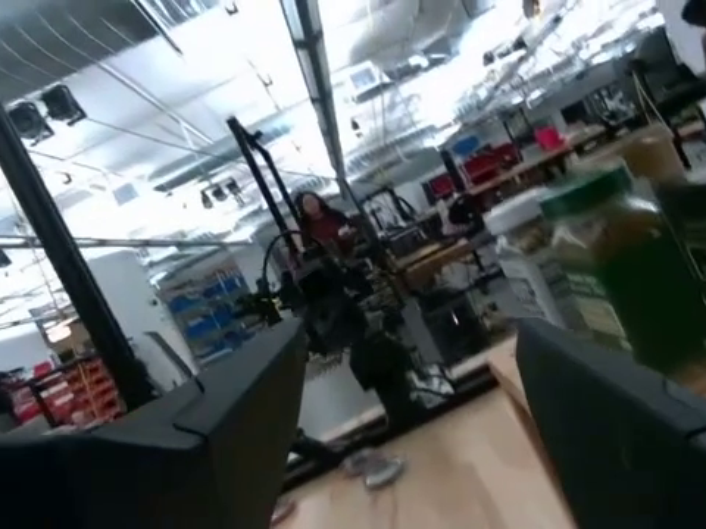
[INFO] the spot at pixel 371,121 camera depth: 5.03 meters
[INFO] farther item, the spot at pixel 592,130 vs the spot at pixel 440,309: the spot at pixel 592,130
[INFO] the spot at pixel 281,456/the spot at pixel 130,212 closer to camera: the spot at pixel 281,456
[INFO] the spot at pixel 206,188 range from camera: 5.04 meters
[INFO] the spot at pixel 105,165 distance from lens: 4.67 meters
[INFO] point-to-point distance the spot at pixel 130,212–the spot at pixel 206,188: 0.77 meters
[INFO] the spot at pixel 281,456 to the spot at pixel 592,130 straight line: 5.12 meters
